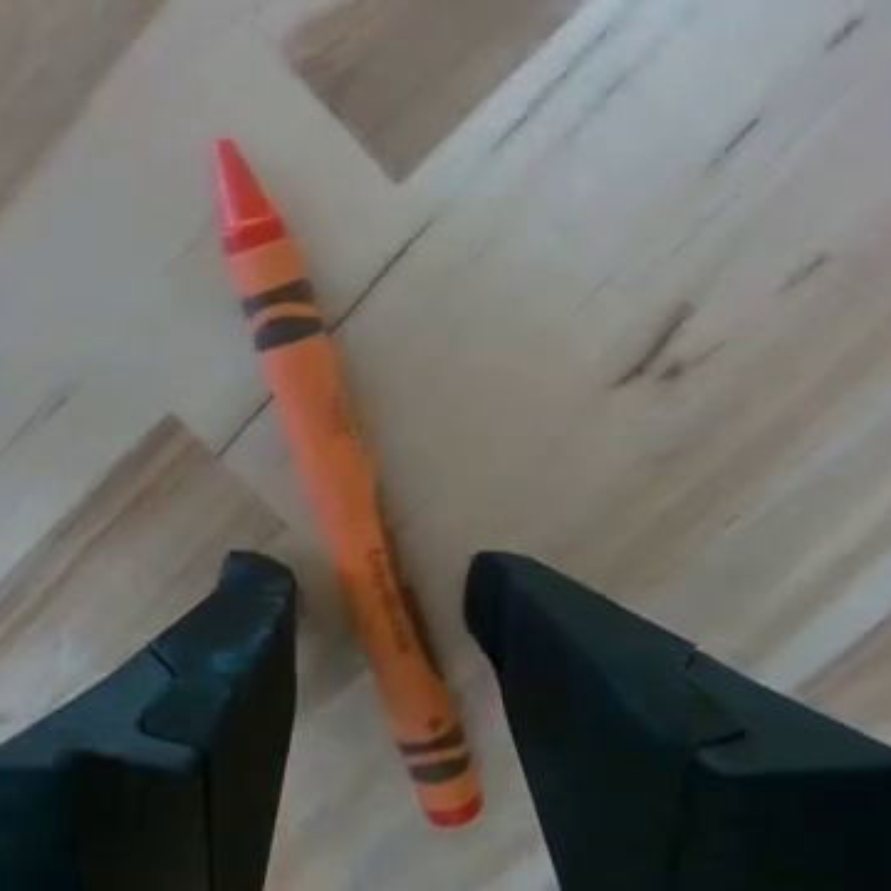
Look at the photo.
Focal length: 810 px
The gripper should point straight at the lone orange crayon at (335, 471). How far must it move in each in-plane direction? 1.0 cm left, 2.0 cm up.
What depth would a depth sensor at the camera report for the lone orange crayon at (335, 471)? 9.8 cm.
